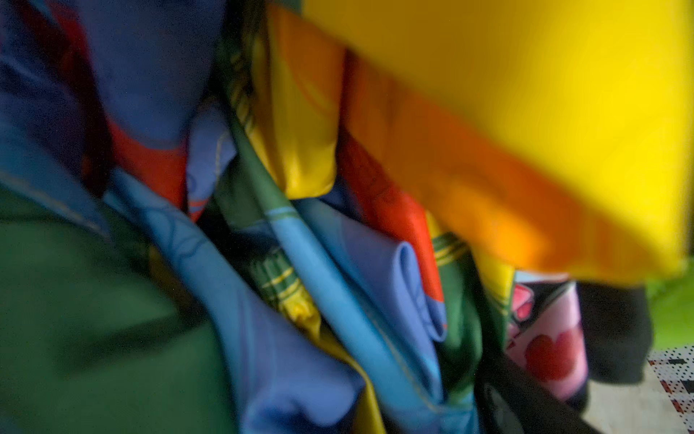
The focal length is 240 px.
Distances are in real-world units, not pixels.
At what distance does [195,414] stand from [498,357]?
3.54 inches

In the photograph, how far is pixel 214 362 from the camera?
69 millimetres

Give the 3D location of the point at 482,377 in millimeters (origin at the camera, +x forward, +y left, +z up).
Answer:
(83, -45, -52)

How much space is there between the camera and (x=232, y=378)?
0.069 metres

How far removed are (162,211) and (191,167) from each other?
18 millimetres

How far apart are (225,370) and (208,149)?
0.232 feet

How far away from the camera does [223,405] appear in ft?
0.216

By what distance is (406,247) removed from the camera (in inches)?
2.97

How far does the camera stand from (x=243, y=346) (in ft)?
0.232

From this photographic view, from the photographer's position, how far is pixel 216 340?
0.072 metres

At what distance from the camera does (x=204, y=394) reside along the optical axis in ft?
0.207

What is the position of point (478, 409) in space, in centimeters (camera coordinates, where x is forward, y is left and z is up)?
(8.3, -4.4, -6.2)

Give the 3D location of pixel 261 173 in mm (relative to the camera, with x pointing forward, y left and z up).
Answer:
(90, 33, 14)

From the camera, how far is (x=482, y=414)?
86 mm

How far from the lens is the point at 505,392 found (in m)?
0.073
